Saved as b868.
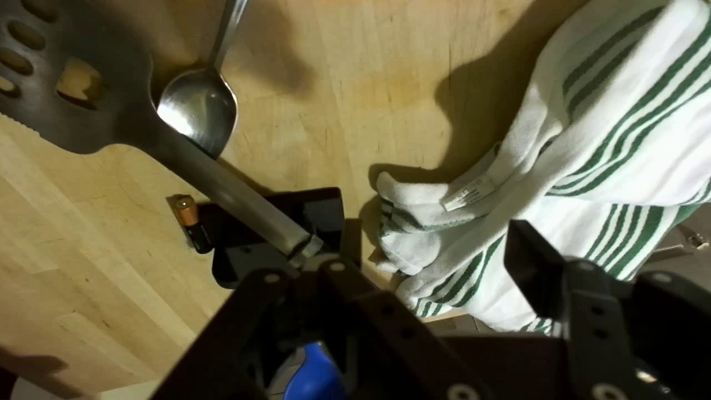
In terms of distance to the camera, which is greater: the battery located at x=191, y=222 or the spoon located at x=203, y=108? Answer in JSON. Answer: {"result": "battery"}
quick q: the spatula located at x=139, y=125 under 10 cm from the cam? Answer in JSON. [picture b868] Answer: {"result": false}
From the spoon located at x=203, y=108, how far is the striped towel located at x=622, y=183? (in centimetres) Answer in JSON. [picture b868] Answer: {"result_cm": 25.2}
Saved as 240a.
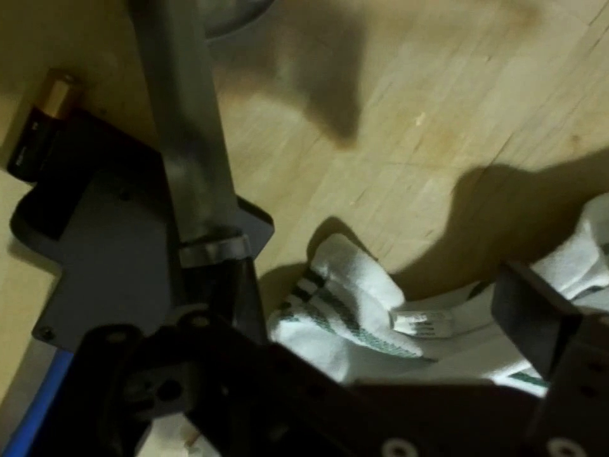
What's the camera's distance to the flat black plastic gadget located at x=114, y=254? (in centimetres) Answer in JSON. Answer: {"result_cm": 18.3}
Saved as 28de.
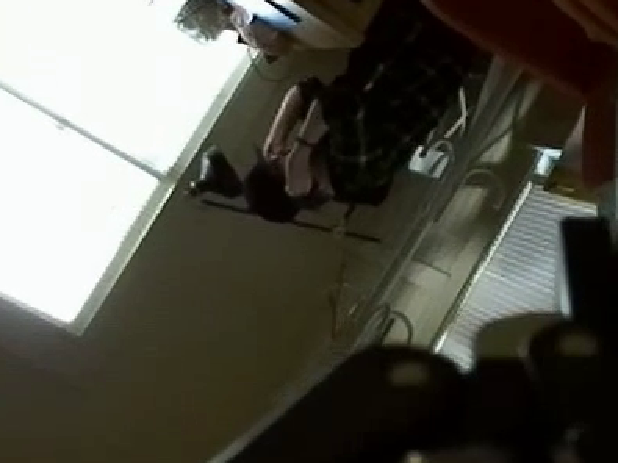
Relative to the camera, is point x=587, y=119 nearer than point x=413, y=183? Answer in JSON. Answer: {"result": true}
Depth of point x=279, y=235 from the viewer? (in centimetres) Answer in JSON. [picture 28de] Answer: {"result_cm": 413.3}
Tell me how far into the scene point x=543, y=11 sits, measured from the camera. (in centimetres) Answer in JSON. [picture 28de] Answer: {"result_cm": 267.0}
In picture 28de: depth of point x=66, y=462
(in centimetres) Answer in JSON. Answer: {"result_cm": 412.7}
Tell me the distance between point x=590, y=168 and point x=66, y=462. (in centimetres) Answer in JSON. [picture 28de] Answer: {"result_cm": 219.6}
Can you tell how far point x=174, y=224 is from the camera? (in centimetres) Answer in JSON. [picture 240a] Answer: {"result_cm": 18.3}
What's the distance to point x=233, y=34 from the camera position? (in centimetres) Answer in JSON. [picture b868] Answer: {"result_cm": 21.1}
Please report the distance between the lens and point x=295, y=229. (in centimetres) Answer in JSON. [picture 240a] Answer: {"result_cm": 23.3}
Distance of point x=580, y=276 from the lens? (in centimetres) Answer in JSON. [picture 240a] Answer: {"result_cm": 20.0}
